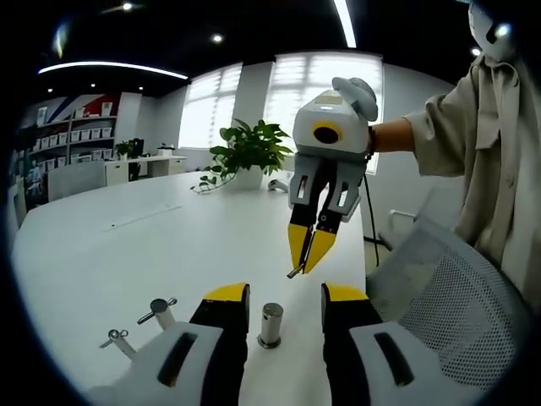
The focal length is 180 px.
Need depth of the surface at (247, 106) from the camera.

approx. 2.63 metres

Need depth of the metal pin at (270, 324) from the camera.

approx. 0.15 metres

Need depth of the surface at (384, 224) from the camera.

approx. 2.14 metres

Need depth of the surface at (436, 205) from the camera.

approx. 1.10 metres

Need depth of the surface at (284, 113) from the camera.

approx. 2.44 metres

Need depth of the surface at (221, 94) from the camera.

approx. 2.87 metres

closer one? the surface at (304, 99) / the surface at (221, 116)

the surface at (304, 99)

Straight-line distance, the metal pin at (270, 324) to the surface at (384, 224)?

approx. 2.42 metres

